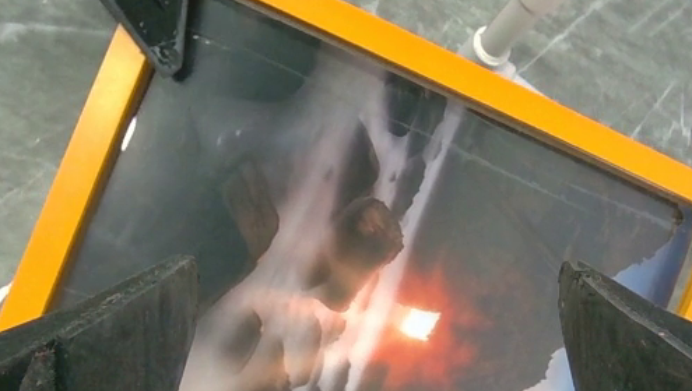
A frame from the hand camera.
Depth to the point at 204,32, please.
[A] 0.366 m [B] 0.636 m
A

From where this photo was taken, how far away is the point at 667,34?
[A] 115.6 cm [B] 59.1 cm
B

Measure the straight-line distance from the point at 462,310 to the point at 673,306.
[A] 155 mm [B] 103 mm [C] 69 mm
A

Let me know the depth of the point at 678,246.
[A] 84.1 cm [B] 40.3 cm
B

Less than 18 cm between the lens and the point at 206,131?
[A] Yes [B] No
B

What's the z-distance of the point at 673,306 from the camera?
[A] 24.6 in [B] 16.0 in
B

